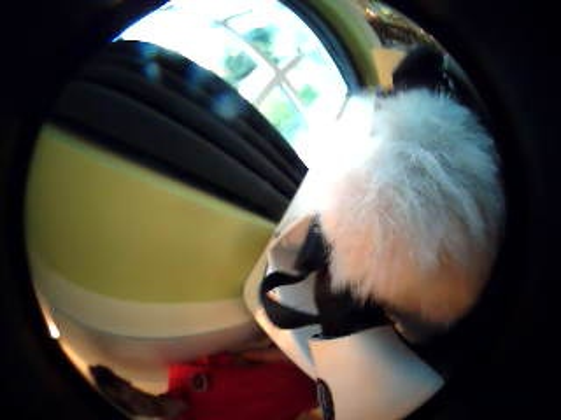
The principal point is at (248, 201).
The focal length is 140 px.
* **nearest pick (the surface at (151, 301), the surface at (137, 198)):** the surface at (137, 198)
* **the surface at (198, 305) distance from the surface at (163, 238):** 28.0 centimetres
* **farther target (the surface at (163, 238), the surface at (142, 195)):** the surface at (163, 238)
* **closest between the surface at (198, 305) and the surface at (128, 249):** the surface at (128, 249)
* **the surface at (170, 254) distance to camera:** 28.5 centimetres
